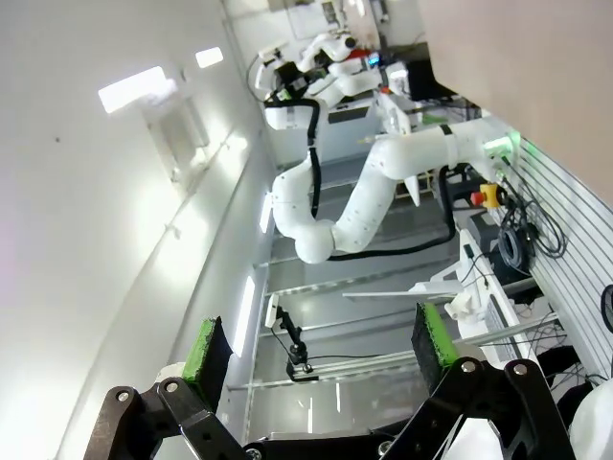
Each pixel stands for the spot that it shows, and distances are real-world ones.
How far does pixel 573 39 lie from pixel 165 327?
3.197m

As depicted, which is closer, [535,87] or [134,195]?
[535,87]

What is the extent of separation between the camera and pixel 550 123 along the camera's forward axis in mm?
425

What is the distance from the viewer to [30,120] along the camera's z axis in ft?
5.729

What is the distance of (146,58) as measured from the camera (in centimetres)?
311.5

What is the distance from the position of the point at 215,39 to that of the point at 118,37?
2425mm

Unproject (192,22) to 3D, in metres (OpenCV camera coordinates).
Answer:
(-1.634, -3.073, 4.134)

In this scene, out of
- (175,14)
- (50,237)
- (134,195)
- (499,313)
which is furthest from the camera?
(175,14)

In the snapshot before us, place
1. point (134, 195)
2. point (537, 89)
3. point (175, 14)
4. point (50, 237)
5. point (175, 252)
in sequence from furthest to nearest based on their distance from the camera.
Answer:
1. point (175, 14)
2. point (175, 252)
3. point (134, 195)
4. point (50, 237)
5. point (537, 89)

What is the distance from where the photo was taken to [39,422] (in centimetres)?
144.9

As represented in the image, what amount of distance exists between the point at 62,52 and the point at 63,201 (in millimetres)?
1255

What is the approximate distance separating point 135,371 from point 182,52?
3728 mm

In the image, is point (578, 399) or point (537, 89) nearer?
point (537, 89)

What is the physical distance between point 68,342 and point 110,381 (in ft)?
1.517

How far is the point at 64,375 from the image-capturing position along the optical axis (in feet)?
5.788

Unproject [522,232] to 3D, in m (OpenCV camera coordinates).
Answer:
(0.611, -0.014, 0.854)

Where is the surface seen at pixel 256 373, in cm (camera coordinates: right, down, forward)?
(-58.7, 159.3, 385.3)

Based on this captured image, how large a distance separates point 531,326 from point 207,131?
4.270 metres

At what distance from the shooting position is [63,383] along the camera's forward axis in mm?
1738

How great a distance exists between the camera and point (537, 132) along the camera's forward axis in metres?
0.472

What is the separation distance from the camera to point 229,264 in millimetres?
4138

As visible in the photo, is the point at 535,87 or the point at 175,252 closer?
the point at 535,87

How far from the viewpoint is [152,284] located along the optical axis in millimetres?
2836
